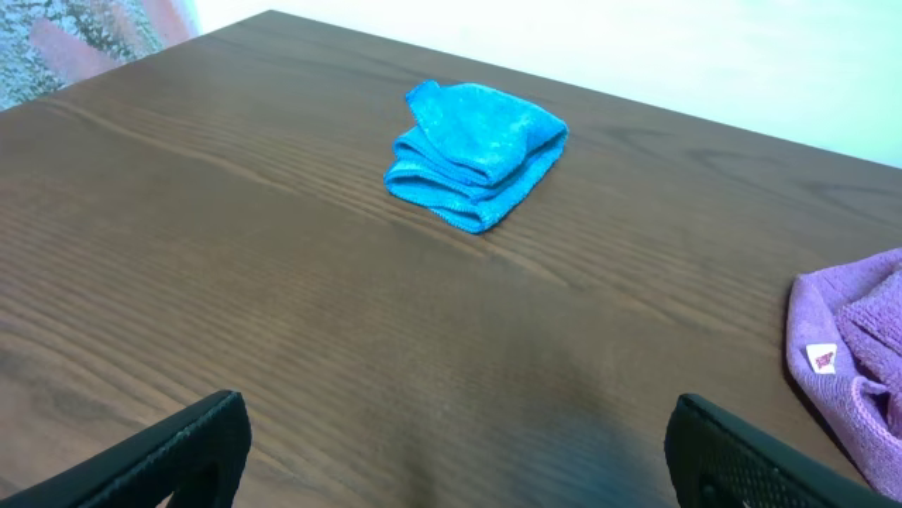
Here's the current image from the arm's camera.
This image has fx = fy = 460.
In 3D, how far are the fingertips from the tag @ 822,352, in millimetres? Distance is 305 millimetres.
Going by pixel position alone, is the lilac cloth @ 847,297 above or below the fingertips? In the frame, the lilac cloth @ 847,297 is above the fingertips.
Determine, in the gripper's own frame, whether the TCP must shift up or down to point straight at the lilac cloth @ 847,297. In the tool frame, the vertical direction toward the lilac cloth @ 847,297 is down.
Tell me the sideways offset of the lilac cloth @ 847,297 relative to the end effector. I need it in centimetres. For the lilac cloth @ 847,297: 29.0 centimetres to the right.
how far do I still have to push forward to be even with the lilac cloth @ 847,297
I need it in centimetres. Approximately 21.6 centimetres.
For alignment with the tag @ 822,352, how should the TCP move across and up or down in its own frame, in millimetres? Aligning the claw with the tag @ 822,352 in the tool frame takes 235 millimetres to the right and 110 millimetres down.
